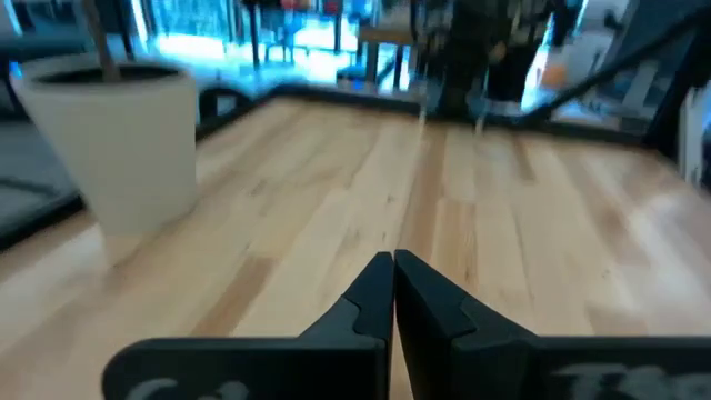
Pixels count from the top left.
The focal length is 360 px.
What distance is point (354, 129) from the camera at?
A) 67.7 centimetres B) 36.8 centimetres C) 124.6 centimetres
=> A)
In this image, is point (572, 95) over 120 centimetres away from the camera?
A) No B) Yes
=> A)
Find the real distance, not the image one, between point (672, 112) and point (354, 129).
A) 56.0 centimetres B) 26.7 centimetres
=> A)
Given 26 centimetres, is point (59, 228) nearer the camera than that?
A) No B) Yes
=> A)
the depth at point (0, 265)?
A) 19.9 centimetres B) 28.9 centimetres
=> B)
How far does point (40, 360) lie from the point of view of this shot?
A) 21.8 centimetres B) 38.3 centimetres
=> A)
